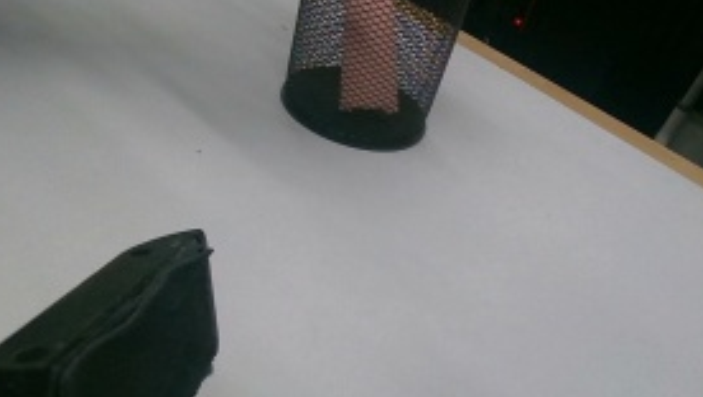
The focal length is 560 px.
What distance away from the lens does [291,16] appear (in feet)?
1.35

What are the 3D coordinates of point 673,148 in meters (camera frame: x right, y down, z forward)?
(0.980, -0.153, 1.574)

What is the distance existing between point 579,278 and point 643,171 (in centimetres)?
16.2

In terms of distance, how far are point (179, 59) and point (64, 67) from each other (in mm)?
56

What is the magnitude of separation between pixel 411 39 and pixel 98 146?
142 mm

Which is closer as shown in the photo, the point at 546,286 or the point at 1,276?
the point at 1,276

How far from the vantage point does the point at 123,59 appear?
0.985 ft

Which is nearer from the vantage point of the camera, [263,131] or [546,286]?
[546,286]

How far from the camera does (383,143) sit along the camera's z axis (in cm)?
29.2

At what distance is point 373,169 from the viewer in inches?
10.87

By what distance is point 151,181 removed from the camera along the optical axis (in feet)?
0.75

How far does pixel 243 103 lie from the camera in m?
0.30

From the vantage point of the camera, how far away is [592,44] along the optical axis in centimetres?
165.1

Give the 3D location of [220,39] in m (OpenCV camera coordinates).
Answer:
(-0.078, -0.096, 0.352)

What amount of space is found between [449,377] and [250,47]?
9.78 inches

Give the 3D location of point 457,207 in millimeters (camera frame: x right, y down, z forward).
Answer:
(52, 4, 268)

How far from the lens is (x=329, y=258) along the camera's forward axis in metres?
0.22

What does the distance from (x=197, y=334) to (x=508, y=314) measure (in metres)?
0.16

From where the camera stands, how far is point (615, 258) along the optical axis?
0.870ft

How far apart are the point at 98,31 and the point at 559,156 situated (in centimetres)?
27.7

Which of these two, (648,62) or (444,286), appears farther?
(648,62)

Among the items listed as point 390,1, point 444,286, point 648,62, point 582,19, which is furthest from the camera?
point 582,19

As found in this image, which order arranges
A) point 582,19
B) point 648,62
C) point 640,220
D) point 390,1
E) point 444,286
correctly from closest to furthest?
1. point 444,286
2. point 390,1
3. point 640,220
4. point 648,62
5. point 582,19
